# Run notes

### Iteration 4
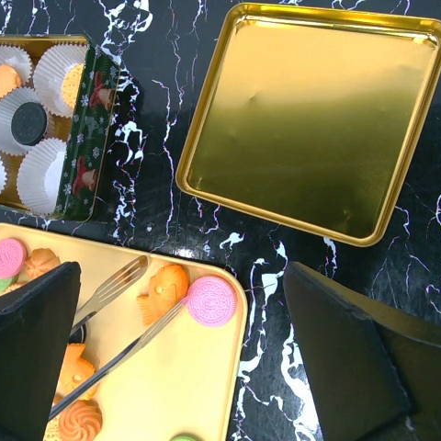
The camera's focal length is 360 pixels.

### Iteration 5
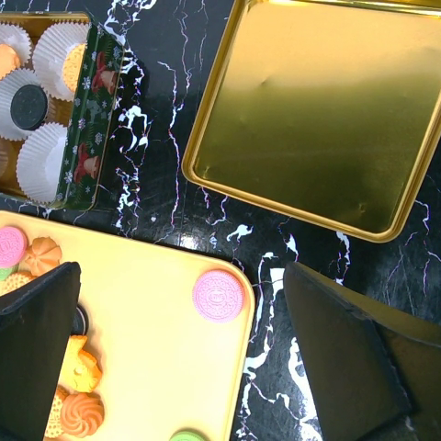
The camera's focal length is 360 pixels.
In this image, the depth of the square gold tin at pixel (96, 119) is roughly 32.8 cm.
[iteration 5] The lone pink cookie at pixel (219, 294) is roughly 4.4 cm across.
